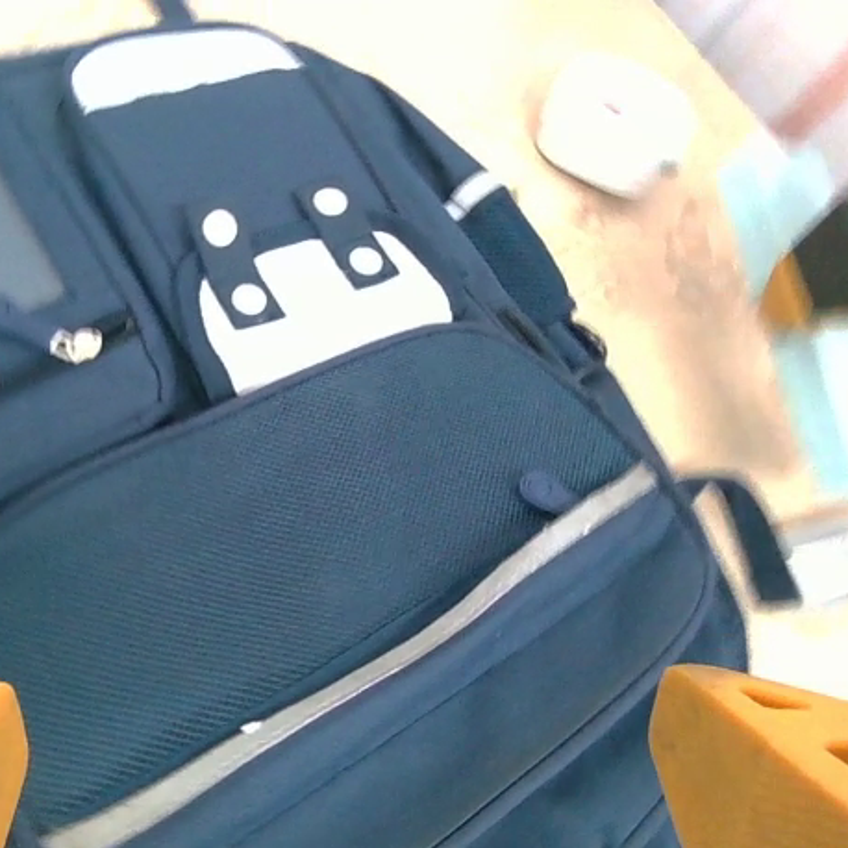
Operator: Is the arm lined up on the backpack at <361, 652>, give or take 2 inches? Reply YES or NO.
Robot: NO
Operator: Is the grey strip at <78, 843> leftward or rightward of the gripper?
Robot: Left!
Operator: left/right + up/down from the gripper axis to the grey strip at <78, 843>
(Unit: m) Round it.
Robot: The alignment correction needed for the grey strip at <78, 843> in the gripper's frame is 0.07 metres left and 0.10 metres down.
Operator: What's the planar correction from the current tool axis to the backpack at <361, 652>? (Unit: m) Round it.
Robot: To center the backpack at <361, 652> on the tool axis, the gripper moves 0.01 metres right and 0.09 metres down.
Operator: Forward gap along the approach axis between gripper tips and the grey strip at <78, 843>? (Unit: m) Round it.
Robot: Around 0.05 metres forward.
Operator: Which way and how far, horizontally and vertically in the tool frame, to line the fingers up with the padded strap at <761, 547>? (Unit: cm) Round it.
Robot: The gripper should go 23 centimetres right and 15 centimetres down.
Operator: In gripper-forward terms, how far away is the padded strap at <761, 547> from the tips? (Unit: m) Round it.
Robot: About 0.26 metres.
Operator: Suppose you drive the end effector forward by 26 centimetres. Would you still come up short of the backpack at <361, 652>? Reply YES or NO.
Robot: NO
